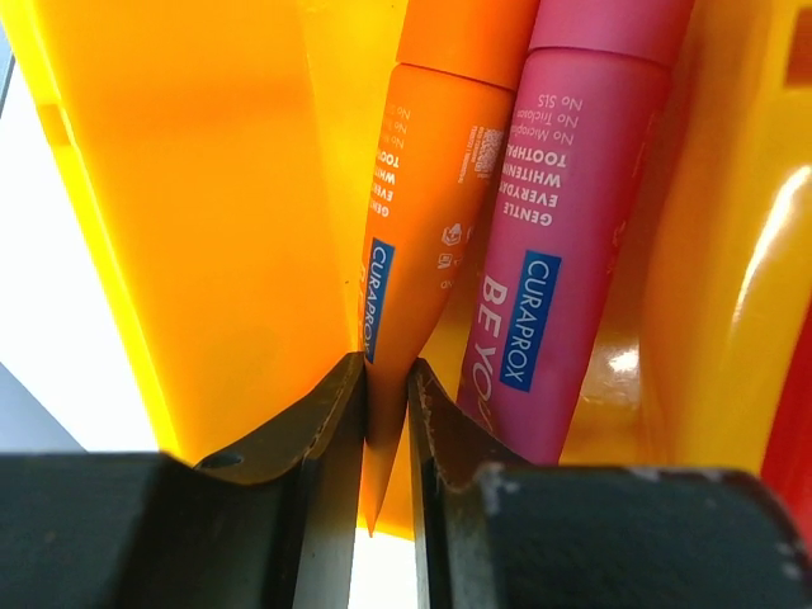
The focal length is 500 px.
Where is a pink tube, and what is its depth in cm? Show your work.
Location: (596, 79)
Edges: (497, 199), (622, 234)
Size in pixels = sqrt((622 - 497)^2 + (234 - 199)^2) = 130 px
Physical size ≈ 2.5 cm
Depth = focal length * physical size / size in pixels = 500 * 2.5 / 130 = 9.6 cm
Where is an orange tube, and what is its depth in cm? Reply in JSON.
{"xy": [449, 100], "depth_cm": 10.2}
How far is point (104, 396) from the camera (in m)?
0.276
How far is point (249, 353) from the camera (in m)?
0.141
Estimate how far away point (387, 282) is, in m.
0.118
